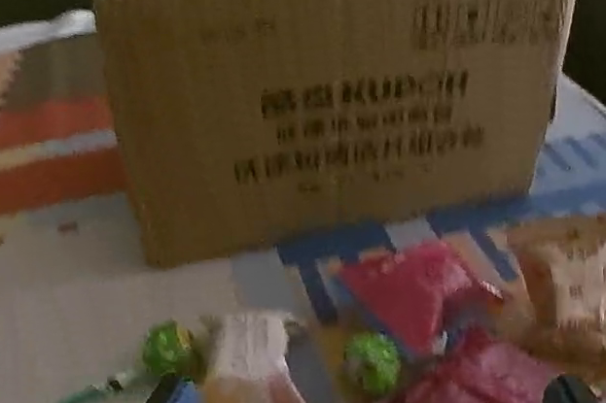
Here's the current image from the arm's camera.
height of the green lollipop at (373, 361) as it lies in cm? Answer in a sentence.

It's 2.3 cm tall.

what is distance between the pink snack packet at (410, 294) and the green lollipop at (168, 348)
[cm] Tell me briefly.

Around 10.7 cm, point to point.

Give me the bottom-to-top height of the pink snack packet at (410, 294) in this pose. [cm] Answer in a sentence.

It's 3.2 cm tall.

